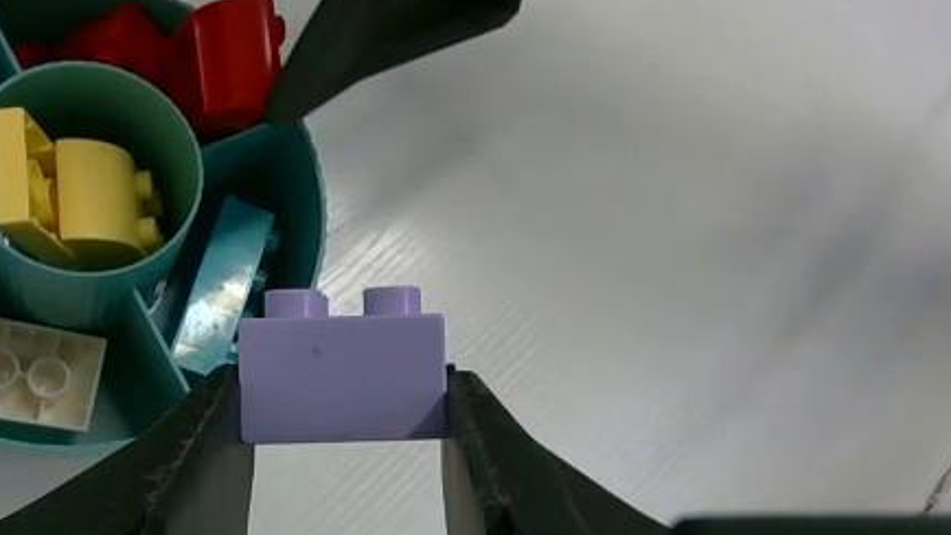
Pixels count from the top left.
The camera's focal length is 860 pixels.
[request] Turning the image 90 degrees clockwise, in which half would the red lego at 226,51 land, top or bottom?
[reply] top
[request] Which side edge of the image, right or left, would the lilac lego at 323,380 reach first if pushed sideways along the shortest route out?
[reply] left
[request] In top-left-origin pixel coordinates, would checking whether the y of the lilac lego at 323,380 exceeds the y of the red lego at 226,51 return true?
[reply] yes
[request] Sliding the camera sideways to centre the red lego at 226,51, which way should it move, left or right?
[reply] left
